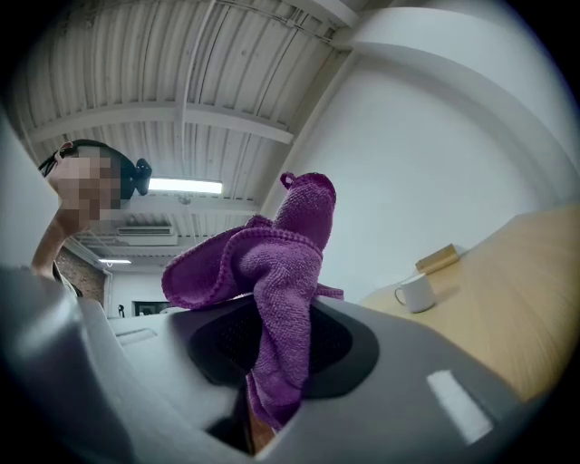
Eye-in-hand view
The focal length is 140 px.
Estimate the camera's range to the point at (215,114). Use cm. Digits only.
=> 106.1
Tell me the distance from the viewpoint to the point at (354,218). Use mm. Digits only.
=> 1029
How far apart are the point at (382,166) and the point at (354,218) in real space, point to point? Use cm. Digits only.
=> 44.4
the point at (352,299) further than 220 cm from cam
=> No
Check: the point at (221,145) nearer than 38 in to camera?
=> No
